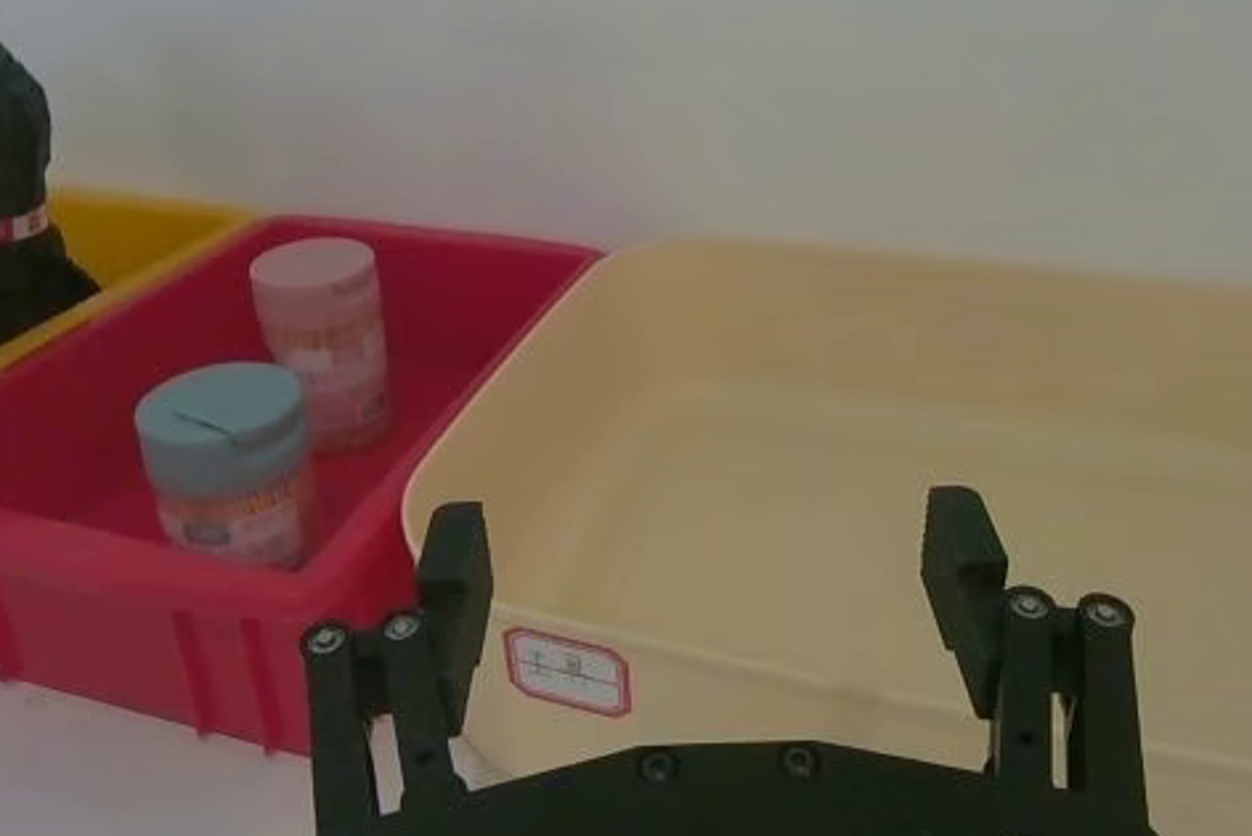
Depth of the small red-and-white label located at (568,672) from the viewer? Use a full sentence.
The depth of the small red-and-white label located at (568,672) is 0.25 metres.
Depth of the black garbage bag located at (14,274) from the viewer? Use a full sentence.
The depth of the black garbage bag located at (14,274) is 0.44 metres.
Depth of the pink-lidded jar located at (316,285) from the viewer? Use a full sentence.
The depth of the pink-lidded jar located at (316,285) is 0.40 metres.
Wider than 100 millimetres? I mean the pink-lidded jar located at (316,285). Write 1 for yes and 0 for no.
0
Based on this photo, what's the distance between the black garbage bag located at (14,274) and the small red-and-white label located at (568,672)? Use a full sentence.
The direct distance between the black garbage bag located at (14,274) and the small red-and-white label located at (568,672) works out to 0.33 metres.
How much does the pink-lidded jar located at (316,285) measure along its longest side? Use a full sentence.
Based on the photo, the length of the pink-lidded jar located at (316,285) is estimated at 0.09 metres.
